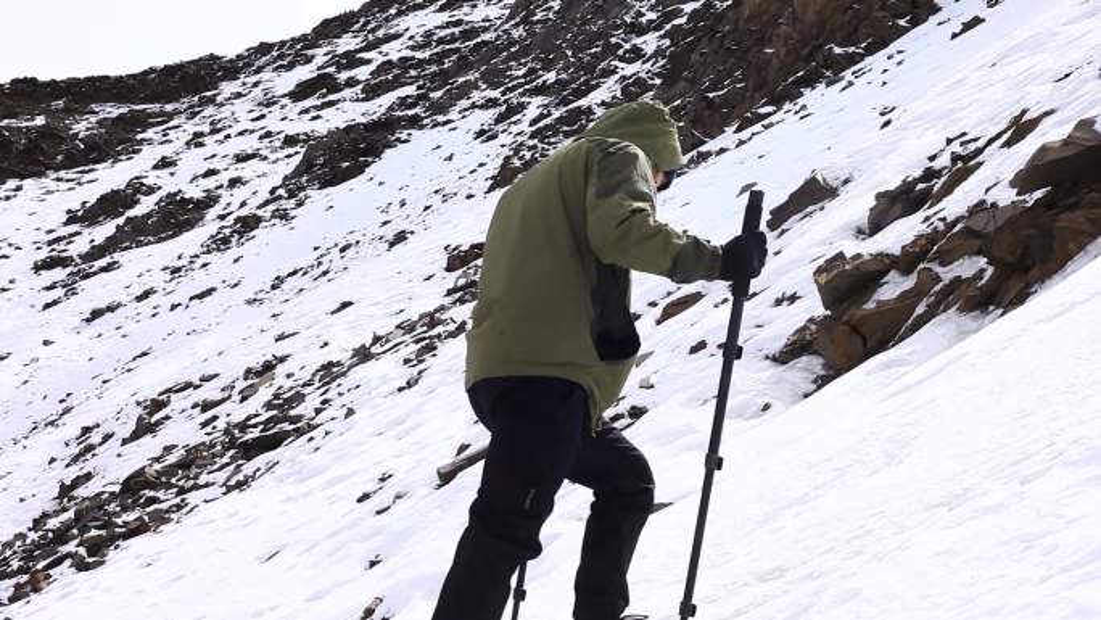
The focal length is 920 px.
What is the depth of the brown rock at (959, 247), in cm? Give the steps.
Edge pixels: (930, 257), (981, 236)
Actual span ≈ 39.7 cm
Span in pixels = sqrt((981 - 930)^2 + (257 - 236)^2) = 55 px
Distance = focal length * actual span / span in pixels = 920 * 39.7 / 55 = 664.1 cm
